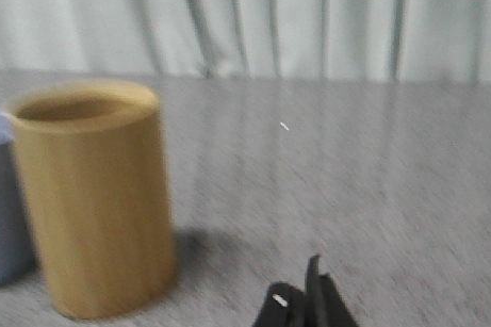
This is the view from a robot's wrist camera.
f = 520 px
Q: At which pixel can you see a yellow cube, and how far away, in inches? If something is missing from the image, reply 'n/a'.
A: n/a
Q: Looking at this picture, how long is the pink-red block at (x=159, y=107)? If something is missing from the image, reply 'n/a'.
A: n/a
Q: How far does the holder at (x=92, y=197) extend at its longest? If something is missing from the image, reply 'n/a'.
A: 5.8 inches
